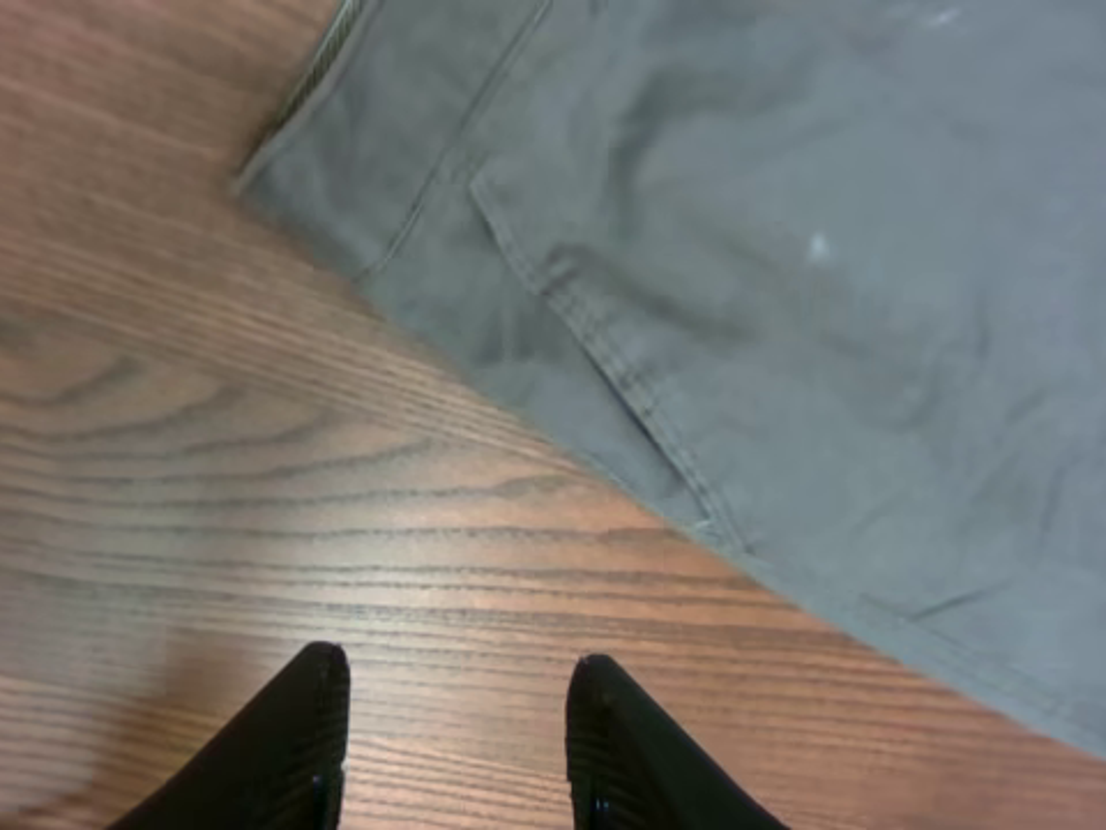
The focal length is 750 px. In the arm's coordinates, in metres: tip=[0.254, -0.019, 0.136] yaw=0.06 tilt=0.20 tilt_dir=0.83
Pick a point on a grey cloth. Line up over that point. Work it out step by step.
Grey cloth: at (779, 234)
Spot straight below the gripper: (395, 378)
Error right in the image ≈ 0.120 m
Error up in the image ≈ 0.044 m
Image right, in the arm's axes = (cos(yaw), sin(yaw)) = (cos(0.06), sin(0.06)) = (0.998, 0.060)
Image up, in the arm's axes = (-sin(yaw), cos(yaw)) = (-0.060, 0.998)
Move = error right * image right + error up * image up = 0.120 * (0.998, 0.060) + 0.044 * (-0.060, 0.998) = (0.117, 0.051) m
Target = tip + move = (0.254, -0.019) + (0.117, 0.051) = (0.371, 0.032) m
Length of the move = sqrt(0.117^2 + 0.051^2) = 0.128 m
Lined up already (within 0.02 m)? 0.128 >= 0.02, so no
